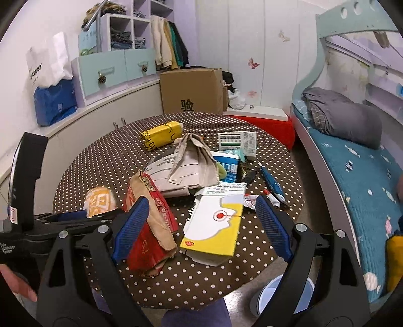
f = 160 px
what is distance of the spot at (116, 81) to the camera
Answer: 80.8 centimeters.
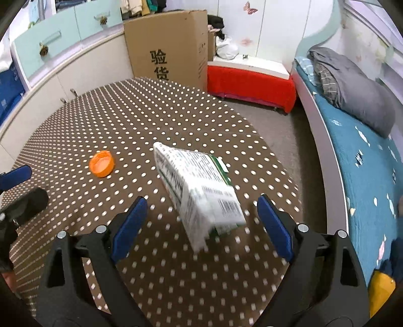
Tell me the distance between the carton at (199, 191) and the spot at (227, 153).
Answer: 8.9 centimeters.
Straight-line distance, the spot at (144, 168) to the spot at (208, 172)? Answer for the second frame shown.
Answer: 8.6 centimeters.
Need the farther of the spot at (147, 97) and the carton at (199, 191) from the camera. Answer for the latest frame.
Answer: The spot at (147, 97).
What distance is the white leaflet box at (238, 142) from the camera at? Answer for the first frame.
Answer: 29.5 centimeters.
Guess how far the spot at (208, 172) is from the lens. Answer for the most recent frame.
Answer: 9.8 centimeters.
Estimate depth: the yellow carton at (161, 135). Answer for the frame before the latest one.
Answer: 34.6 centimeters.
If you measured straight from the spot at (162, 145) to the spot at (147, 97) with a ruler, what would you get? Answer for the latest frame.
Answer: 16.4 centimeters.
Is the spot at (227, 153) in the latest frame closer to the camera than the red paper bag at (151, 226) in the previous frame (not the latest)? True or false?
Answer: False.
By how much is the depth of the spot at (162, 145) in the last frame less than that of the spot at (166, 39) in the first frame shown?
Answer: 95.5 centimeters.
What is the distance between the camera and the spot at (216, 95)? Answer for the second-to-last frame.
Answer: 109.9 centimeters.
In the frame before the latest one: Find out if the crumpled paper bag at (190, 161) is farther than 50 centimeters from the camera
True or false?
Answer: False.
